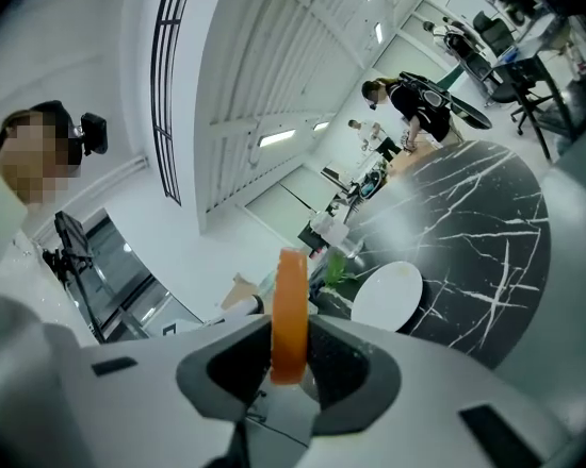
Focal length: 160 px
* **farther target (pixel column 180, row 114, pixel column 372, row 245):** pixel column 180, row 114
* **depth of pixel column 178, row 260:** 8 ft
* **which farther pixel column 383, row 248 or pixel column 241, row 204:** pixel column 241, row 204
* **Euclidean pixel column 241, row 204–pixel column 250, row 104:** 7 ft
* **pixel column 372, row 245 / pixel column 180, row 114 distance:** 7 ft
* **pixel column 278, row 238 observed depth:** 12 ft
